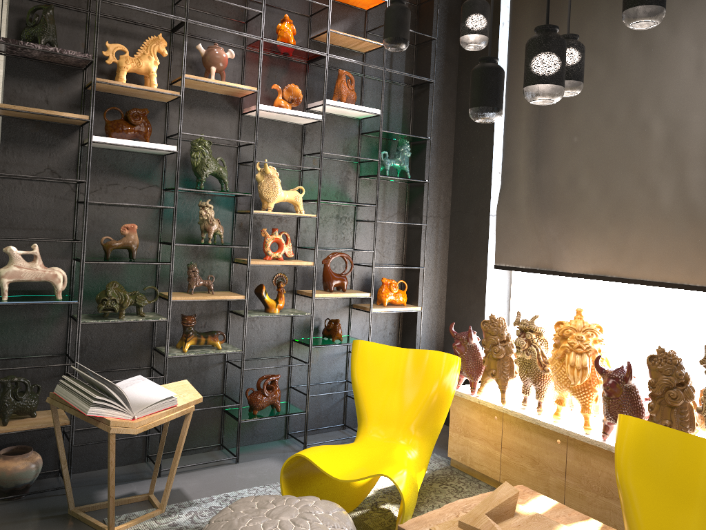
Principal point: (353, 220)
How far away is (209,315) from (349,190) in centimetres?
141

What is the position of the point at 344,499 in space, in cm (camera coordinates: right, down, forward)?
(-5, 152, 332)

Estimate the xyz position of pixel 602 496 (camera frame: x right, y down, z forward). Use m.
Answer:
(1.27, 1.40, 3.11)

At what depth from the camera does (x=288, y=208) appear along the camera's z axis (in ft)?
14.4

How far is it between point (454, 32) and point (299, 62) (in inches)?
55.6

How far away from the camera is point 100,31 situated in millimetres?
3653

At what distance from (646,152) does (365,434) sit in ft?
7.68

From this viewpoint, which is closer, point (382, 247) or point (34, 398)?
point (34, 398)

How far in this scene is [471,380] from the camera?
12.7 ft

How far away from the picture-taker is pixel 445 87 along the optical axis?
4.97 meters

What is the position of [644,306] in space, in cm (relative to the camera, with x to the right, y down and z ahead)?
(187, 55, 390)

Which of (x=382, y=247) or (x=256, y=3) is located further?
(x=382, y=247)

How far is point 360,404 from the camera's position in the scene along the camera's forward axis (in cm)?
347

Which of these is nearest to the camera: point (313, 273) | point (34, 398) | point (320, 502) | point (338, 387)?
point (320, 502)

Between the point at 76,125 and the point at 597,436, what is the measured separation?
3.37 meters

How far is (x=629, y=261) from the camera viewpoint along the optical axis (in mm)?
3707

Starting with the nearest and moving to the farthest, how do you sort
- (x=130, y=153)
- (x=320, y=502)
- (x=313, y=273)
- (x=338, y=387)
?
1. (x=320, y=502)
2. (x=130, y=153)
3. (x=313, y=273)
4. (x=338, y=387)

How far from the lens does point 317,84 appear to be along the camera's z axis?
4507mm

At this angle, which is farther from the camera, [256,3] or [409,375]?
[256,3]

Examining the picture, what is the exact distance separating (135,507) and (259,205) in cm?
199

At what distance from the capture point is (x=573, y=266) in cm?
402

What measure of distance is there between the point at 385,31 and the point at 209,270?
2045 mm

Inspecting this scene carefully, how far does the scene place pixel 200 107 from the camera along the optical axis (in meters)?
4.01
